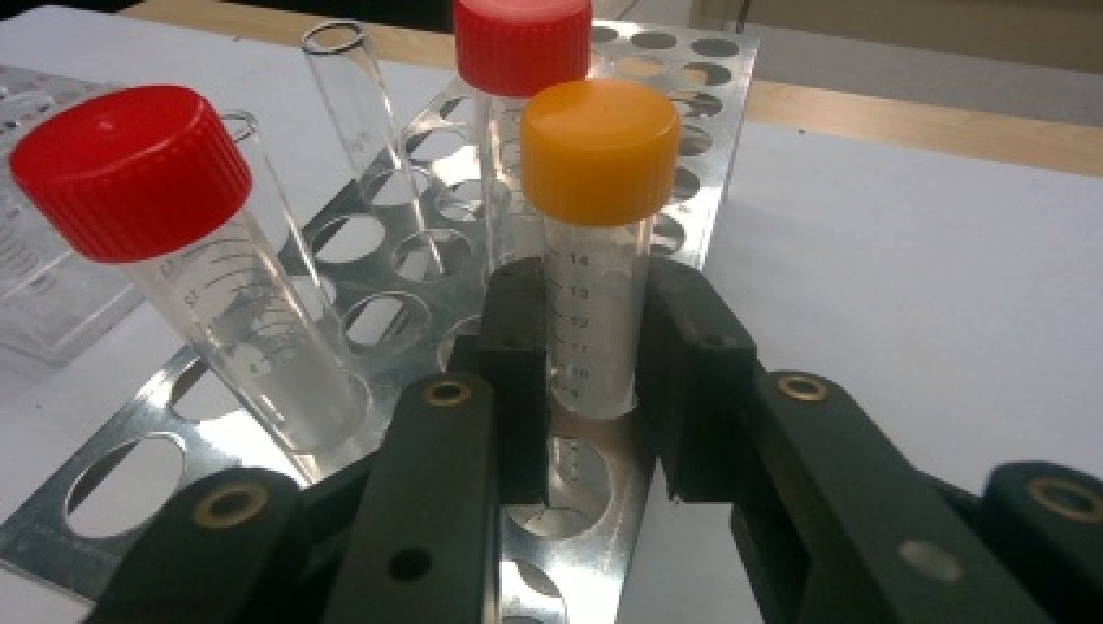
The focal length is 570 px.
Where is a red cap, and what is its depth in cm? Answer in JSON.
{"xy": [128, 167], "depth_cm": 5.7}
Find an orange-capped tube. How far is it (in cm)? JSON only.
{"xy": [599, 123], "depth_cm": 6.3}
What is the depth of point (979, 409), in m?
0.191
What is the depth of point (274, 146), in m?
0.314
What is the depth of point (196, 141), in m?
0.061
